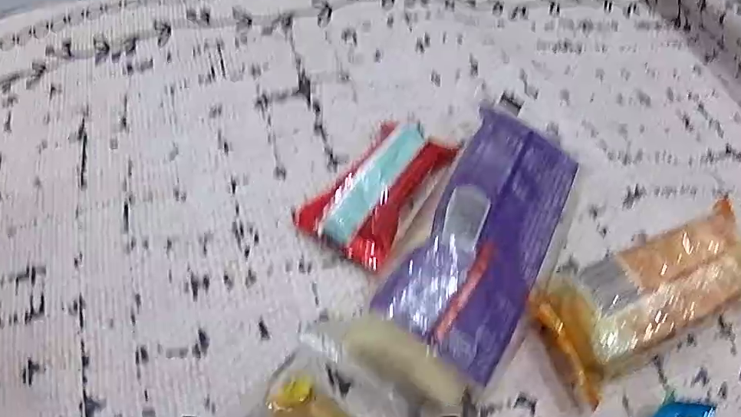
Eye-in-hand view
Prompt: What's the minimum gripper opening that fits around the purple packet?
Response: Something like 0.039 metres.

Prompt: Where along the depth axis is the patterned cloth, counting from the camera?
Response: Somewhere near 0.214 metres.

